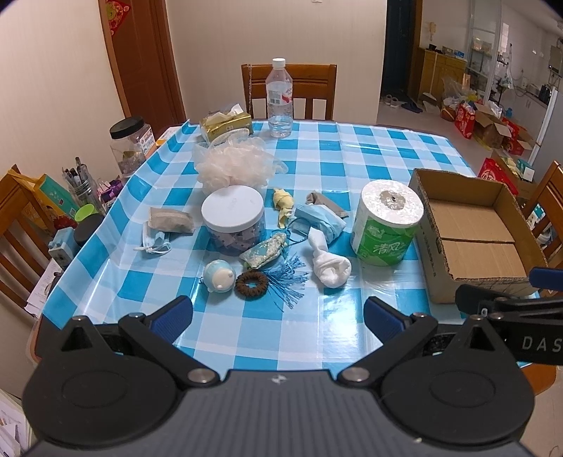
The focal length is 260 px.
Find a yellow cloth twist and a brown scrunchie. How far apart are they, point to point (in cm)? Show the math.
Yellow cloth twist: at (283, 206), depth ≈ 46.7 cm
Brown scrunchie: at (252, 284), depth ≈ 37.8 cm
Gap across the image ≈ 13.2 cm
Depth gap = 46.7 − 37.8 = 8.9 cm
Total distance = √(gap across the image² + depth gap²) = √(13.2² + 8.9²) = 15.9 cm
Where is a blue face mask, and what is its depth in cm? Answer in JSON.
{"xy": [318, 221], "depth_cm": 41.7}
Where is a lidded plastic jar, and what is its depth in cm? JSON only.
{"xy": [233, 220], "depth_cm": 37.3}
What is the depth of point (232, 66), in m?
1.832
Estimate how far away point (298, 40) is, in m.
1.638
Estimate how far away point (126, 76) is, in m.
1.613
